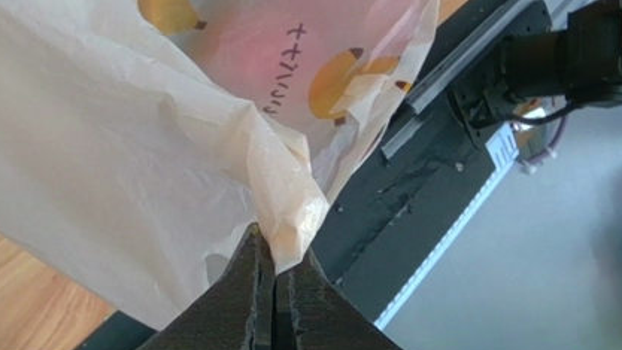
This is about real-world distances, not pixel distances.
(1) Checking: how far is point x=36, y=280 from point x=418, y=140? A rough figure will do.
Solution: Roughly 336 millimetres
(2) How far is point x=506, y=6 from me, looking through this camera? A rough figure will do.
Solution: Roughly 660 millimetres
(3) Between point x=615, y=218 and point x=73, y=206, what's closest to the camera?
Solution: Point x=73, y=206
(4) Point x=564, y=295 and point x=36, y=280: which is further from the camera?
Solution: Point x=564, y=295
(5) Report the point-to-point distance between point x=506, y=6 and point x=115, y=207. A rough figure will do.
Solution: Roughly 583 millimetres
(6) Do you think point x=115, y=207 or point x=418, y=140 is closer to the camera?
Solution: Point x=115, y=207
